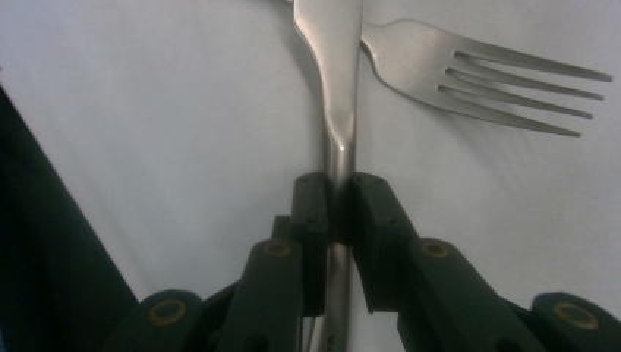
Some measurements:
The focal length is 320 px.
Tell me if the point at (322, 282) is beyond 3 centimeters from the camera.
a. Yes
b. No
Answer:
a
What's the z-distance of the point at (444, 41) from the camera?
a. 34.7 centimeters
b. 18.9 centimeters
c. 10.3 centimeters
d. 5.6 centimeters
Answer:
c
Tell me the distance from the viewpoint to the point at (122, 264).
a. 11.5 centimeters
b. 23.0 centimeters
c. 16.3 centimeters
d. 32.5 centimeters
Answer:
a
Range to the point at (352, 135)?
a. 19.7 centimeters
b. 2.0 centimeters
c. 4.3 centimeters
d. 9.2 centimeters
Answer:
d
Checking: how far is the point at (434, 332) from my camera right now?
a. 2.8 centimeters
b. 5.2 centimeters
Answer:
b
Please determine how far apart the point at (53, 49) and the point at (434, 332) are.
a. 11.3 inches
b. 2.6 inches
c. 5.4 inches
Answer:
c
